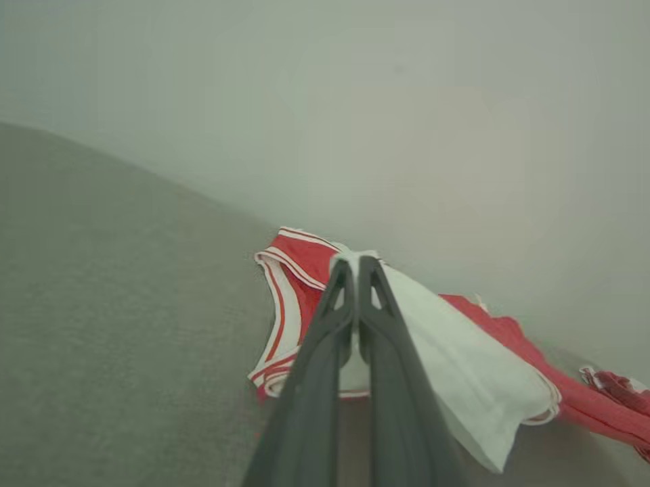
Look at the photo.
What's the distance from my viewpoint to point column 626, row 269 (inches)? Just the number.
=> 24.9
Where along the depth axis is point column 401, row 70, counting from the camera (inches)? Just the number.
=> 19.4
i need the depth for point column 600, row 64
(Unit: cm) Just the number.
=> 47.5
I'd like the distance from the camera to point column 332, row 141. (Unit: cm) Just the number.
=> 53.7
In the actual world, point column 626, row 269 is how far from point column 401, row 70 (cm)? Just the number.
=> 63.2
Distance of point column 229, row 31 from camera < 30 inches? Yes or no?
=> yes
